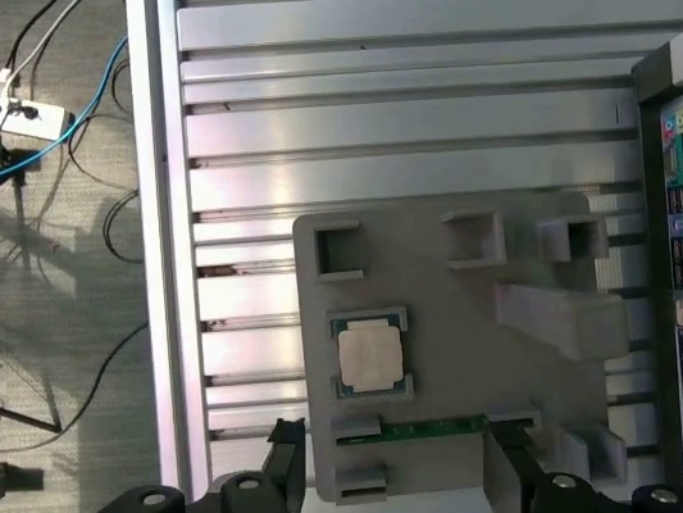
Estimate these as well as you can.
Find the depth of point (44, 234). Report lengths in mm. 1215 mm.
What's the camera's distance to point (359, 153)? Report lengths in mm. 372 mm.
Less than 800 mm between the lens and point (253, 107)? Yes.
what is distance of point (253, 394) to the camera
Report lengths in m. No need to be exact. 0.37 m.
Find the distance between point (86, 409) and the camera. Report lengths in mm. 1220 mm.
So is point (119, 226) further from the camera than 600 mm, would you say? Yes.
